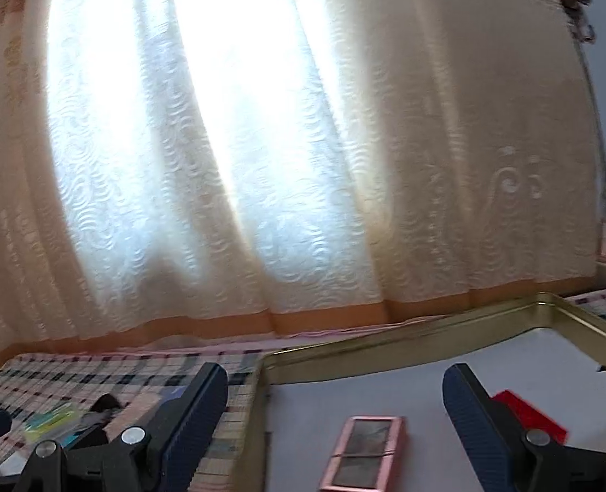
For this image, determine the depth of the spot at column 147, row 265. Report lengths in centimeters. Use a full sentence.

The spot at column 147, row 265 sits 46.3 cm from the camera.

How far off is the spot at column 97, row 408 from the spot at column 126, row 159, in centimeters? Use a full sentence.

The Euclidean distance from the spot at column 126, row 159 to the spot at column 97, row 408 measures 33.1 cm.

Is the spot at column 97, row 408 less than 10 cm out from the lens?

nope

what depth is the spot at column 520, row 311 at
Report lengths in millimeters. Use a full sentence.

The range from the camera to the spot at column 520, row 311 is 277 mm.

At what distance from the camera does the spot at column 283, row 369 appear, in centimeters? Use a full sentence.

Looking through the camera, the spot at column 283, row 369 is about 27.8 cm away.

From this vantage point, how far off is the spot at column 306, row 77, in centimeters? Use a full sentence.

The spot at column 306, row 77 sits 33.0 cm from the camera.

